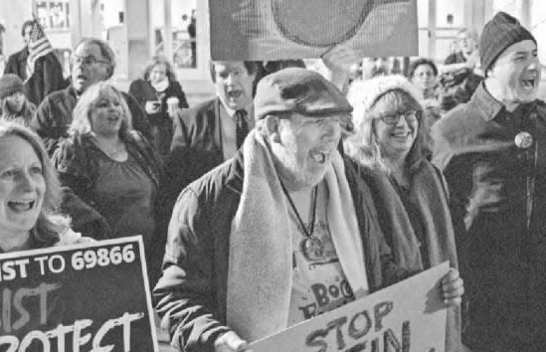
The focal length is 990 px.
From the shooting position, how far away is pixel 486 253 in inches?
173

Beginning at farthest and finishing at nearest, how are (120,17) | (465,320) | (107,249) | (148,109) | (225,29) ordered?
(120,17) > (148,109) > (465,320) > (225,29) > (107,249)

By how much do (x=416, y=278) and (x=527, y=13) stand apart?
16276 millimetres

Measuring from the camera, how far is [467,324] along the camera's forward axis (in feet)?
14.4

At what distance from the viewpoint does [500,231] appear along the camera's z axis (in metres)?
4.34

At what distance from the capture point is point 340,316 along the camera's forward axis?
10.0 ft

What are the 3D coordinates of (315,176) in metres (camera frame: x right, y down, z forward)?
(0.13, 0.00, 3.10)

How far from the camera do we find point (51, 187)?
3.26 m

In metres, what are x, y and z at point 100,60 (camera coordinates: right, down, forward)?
(-1.22, -0.82, 7.04)

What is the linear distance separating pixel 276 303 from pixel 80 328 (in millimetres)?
593

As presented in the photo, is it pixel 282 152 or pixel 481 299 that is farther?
pixel 481 299

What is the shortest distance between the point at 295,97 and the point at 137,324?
831 mm

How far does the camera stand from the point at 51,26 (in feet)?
70.4

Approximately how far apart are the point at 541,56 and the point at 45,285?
1728 centimetres

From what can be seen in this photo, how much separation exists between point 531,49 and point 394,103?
0.68 meters

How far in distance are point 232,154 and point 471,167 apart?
1.55m

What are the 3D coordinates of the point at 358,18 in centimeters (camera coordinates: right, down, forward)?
(31, -58, 365)

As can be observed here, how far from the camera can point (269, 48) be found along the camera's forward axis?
3.56 metres

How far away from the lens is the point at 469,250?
4413 mm

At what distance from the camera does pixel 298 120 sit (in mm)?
3050

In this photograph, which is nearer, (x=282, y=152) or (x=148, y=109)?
(x=282, y=152)

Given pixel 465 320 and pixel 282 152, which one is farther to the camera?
pixel 465 320

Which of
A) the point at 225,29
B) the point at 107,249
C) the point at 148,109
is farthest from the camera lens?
the point at 148,109
